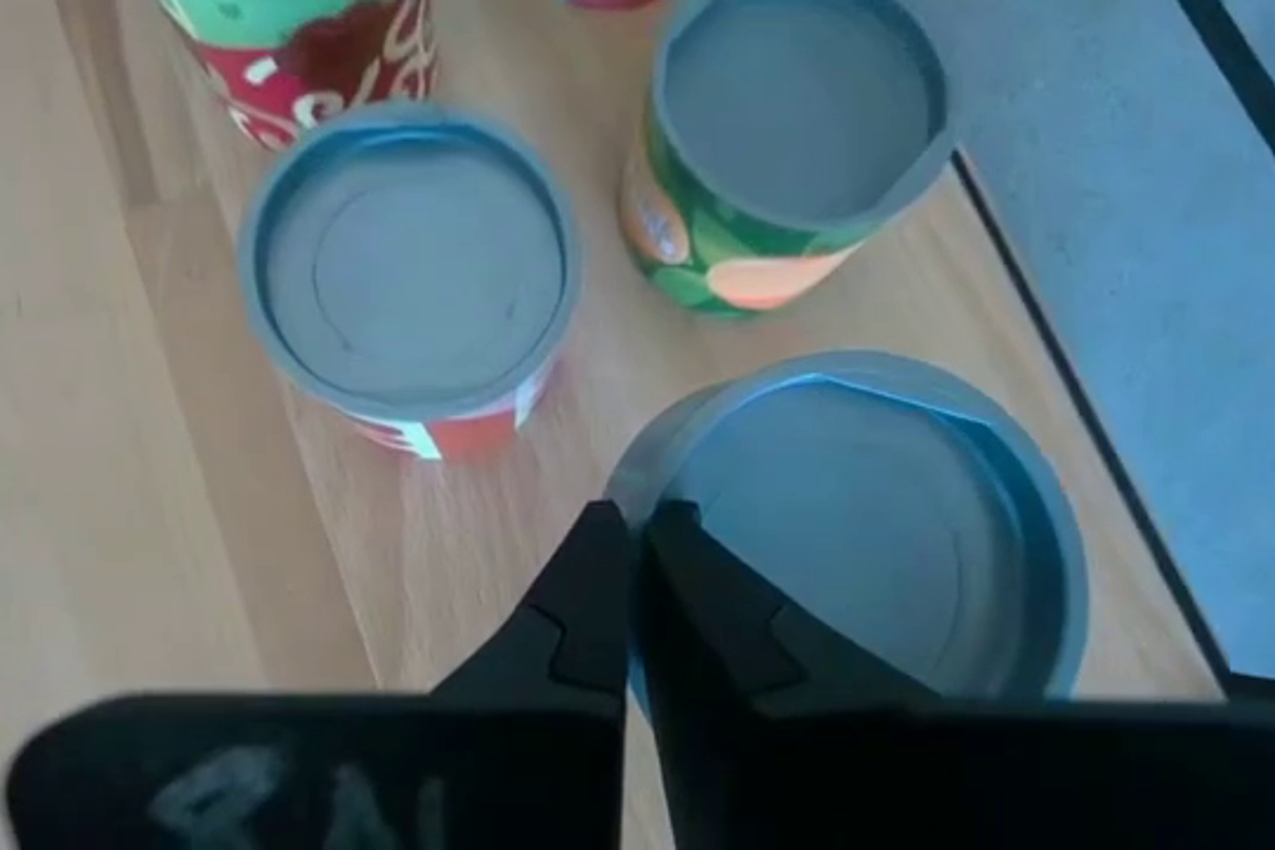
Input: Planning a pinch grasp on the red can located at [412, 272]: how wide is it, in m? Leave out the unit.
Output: 0.065
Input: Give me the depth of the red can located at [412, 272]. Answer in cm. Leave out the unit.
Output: 15.0
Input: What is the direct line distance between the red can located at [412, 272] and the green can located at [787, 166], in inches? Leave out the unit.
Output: 3.2
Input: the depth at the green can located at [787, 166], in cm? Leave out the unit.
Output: 15.9
